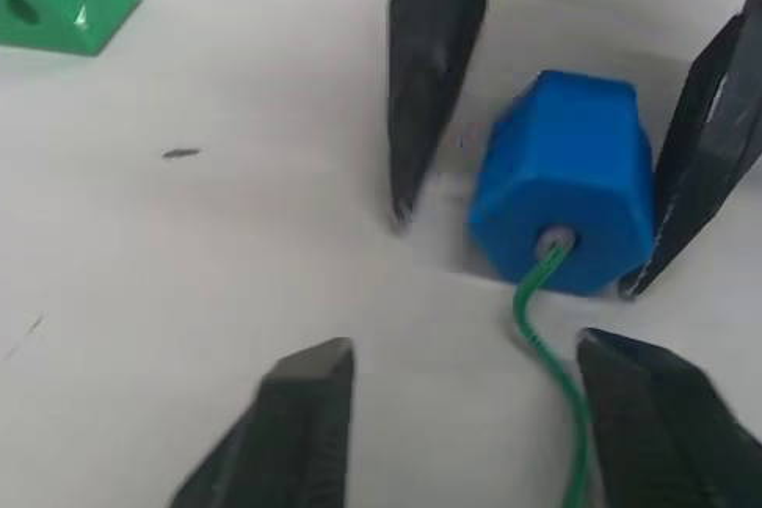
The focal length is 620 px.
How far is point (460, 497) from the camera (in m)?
0.09
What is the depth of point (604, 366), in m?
0.08
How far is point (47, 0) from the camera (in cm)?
14.6
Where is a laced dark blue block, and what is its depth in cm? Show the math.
Pixel: (560, 182)
Edge pixels: (482, 169), (652, 195)
Size in the image = √((652 - 482)² + (195 - 169)²) = 172 px
Physical size ≈ 3.0 cm
Depth = focal length · physical size / size in the image = 620 · 3.0 / 172 = 10.8 cm
